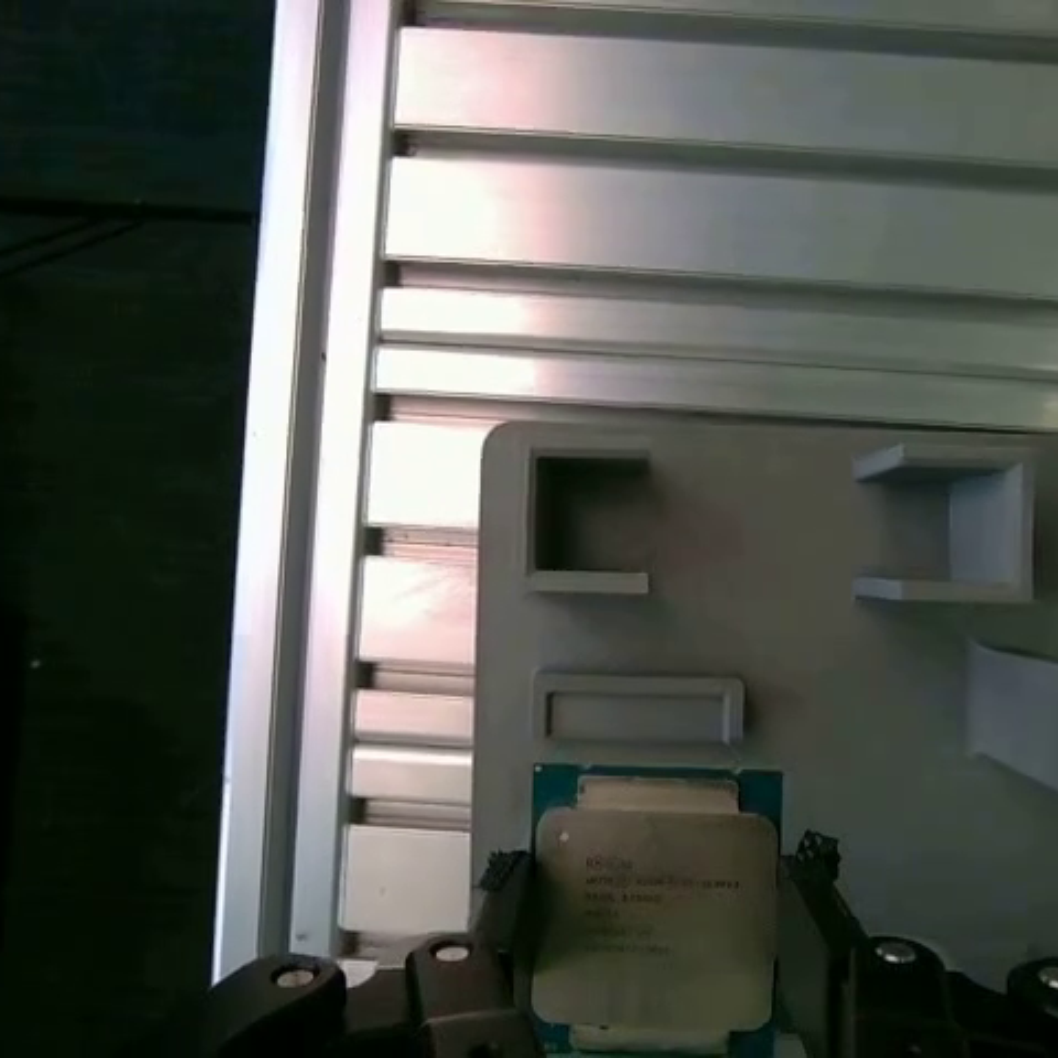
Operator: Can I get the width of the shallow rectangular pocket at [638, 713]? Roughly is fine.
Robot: 2 centimetres
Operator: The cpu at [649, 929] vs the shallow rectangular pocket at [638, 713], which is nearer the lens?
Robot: the cpu
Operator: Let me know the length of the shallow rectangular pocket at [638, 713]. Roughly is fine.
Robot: 6 centimetres
